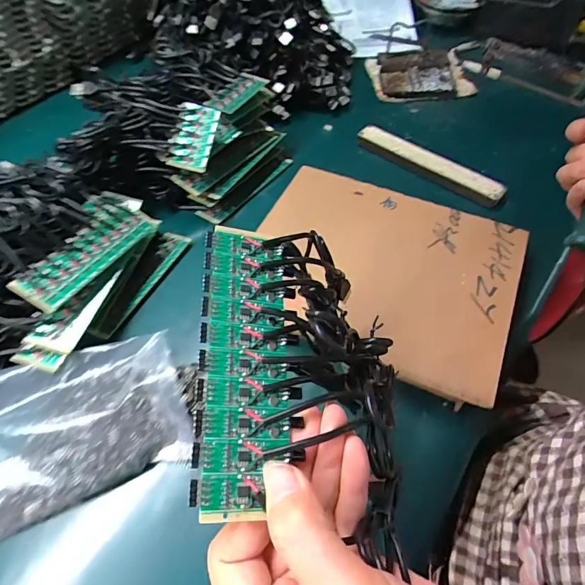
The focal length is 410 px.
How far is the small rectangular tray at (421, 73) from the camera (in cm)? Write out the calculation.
Edges: (364, 63), (477, 91)
True size ~ 18.4 cm
Size in pixels = sqrt((477 - 364)**2 + (91 - 63)**2) = 116 px
Depth = focal length * true size / size in pixels = 410 * 18.4 / 116 = 65.0 cm
